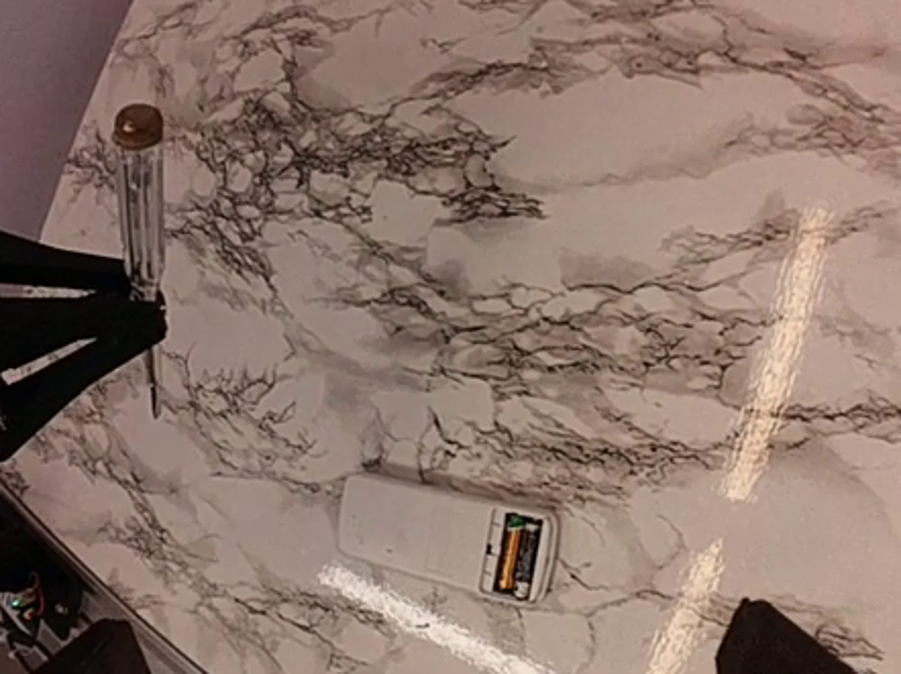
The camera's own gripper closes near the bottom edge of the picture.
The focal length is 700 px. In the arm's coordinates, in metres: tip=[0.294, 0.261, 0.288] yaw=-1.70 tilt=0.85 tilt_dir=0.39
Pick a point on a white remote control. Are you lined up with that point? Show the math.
White remote control: at (488, 546)
Spot straight below the gripper: (694, 520)
Error right in the image: about -0.108 m
Error up in the image: about -0.011 m
Image right, in the arm's axes = (cos(yaw), sin(yaw)) = (cos(-1.70), sin(-1.70)) = (-0.129, -0.992)
Image up, in the arm's axes = (-sin(yaw), cos(yaw)) = (0.992, -0.129)
Move = error right * image right + error up * image up = -0.108 * (-0.129, -0.992) + (-0.011) * (0.992, -0.129) = (0.003, 0.109) m
Target = tip + move = (0.294, 0.261) + (0.003, 0.109) = (0.297, 0.370) m
Length of the move = sqrt(0.003^2 + 0.109^2) = 0.109 m
Lined up (within 0.02 m)? 0.109 >= 0.02, so no
